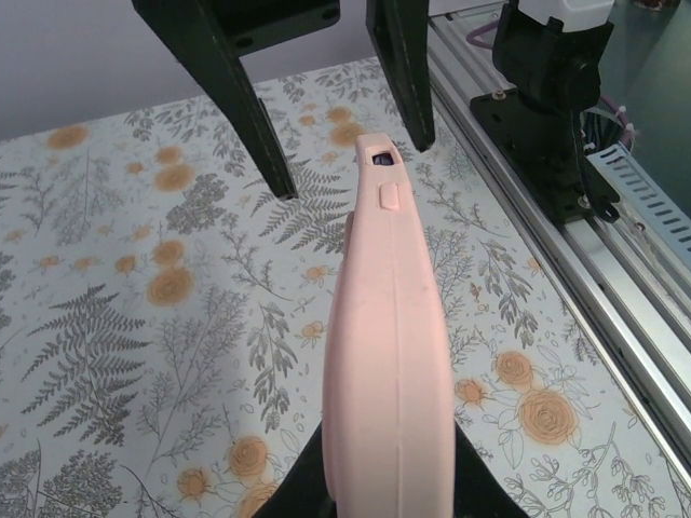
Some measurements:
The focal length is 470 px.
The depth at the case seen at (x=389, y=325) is 6.4 centimetres.
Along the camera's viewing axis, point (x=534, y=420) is 32.2 centimetres out.
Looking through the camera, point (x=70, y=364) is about 39.3 centimetres away.
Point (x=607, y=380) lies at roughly 33.2 centimetres from the camera.
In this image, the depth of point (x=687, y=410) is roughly 30.9 centimetres.
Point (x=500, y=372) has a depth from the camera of 34.5 centimetres.
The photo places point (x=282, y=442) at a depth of 33.4 centimetres.
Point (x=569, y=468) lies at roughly 30.0 centimetres from the camera.
